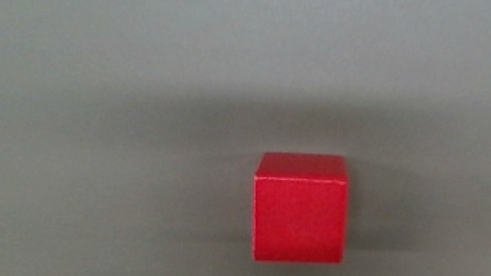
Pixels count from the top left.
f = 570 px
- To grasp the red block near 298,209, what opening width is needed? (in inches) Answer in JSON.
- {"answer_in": 2.0}
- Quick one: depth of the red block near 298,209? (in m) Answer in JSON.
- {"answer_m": 0.293}
